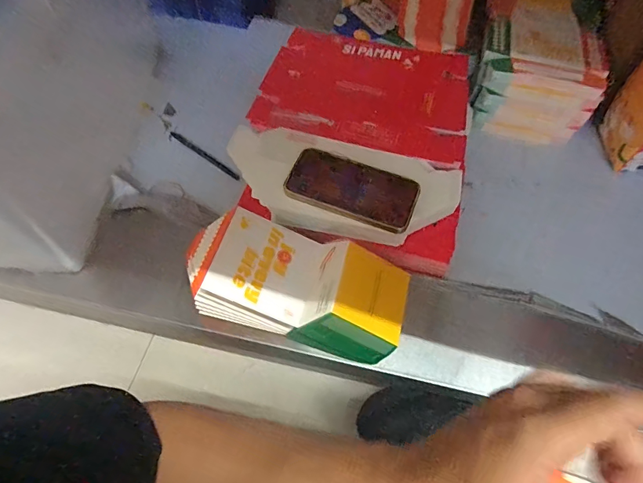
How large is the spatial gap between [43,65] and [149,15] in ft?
0.686

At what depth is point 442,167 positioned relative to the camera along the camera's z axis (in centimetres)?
54.2

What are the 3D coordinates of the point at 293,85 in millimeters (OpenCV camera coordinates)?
(-40, -229, 611)

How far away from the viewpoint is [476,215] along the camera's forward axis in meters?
0.605

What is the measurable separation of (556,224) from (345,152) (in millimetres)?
354

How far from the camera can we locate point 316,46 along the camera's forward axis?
66.1 cm

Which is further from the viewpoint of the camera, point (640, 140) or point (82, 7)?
point (82, 7)

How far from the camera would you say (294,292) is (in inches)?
17.67

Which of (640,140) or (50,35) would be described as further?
(50,35)

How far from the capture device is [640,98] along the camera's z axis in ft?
1.830

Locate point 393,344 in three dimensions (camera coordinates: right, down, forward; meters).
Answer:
(0.078, 0.110, 0.444)

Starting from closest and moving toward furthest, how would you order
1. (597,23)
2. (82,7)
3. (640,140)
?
(640,140) → (597,23) → (82,7)

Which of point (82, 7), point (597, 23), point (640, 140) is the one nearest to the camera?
point (640, 140)

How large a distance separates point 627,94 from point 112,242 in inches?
30.67

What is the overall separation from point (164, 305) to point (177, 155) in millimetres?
244

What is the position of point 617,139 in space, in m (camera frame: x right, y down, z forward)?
(0.440, -0.152, 0.605)

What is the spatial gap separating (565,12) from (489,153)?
26.1 cm

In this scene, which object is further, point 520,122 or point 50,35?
point 50,35

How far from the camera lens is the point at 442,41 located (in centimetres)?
64.3

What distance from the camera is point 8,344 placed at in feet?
2.471

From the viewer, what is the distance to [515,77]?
58.5cm

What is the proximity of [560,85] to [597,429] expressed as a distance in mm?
546

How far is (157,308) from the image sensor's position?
680 mm
